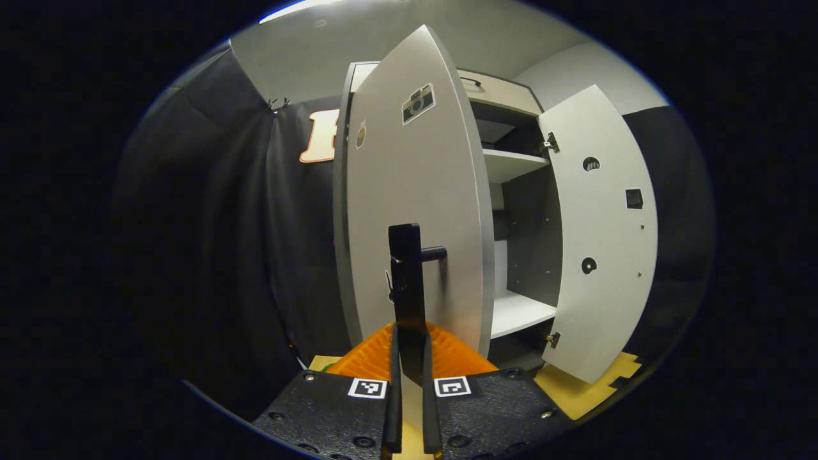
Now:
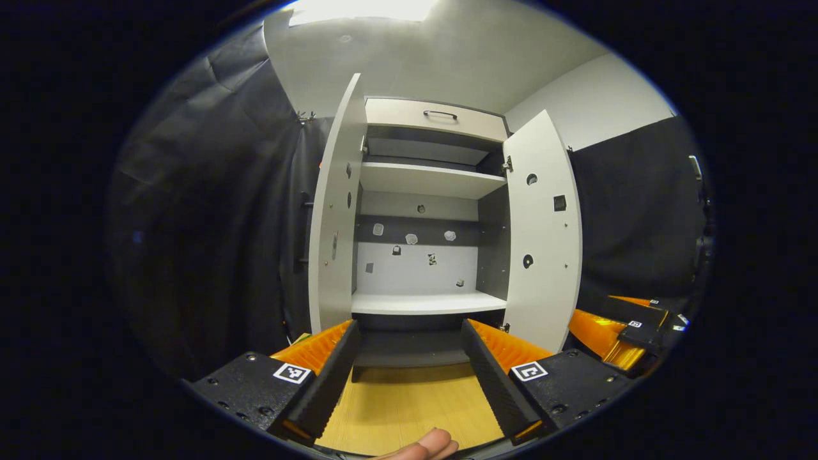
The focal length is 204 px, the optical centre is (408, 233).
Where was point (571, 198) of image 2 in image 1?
[648, 193]
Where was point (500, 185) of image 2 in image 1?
[538, 167]
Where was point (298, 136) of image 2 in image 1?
[270, 127]
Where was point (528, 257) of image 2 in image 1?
[589, 260]
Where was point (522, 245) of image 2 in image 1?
[580, 245]
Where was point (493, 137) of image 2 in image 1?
[526, 109]
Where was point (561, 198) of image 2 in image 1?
[636, 192]
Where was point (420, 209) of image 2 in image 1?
hidden
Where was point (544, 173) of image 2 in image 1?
[609, 159]
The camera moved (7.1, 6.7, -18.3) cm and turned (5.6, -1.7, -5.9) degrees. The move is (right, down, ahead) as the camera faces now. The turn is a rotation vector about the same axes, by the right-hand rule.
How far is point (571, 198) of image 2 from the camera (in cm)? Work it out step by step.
Match in image 1: (648, 193)
Lens distortion: too large to triangulate
Depth by eye ≈ 32.0 cm
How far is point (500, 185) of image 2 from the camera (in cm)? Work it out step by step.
Match in image 1: (538, 167)
Lens distortion: too large to triangulate
Depth by eye ≈ 64.2 cm
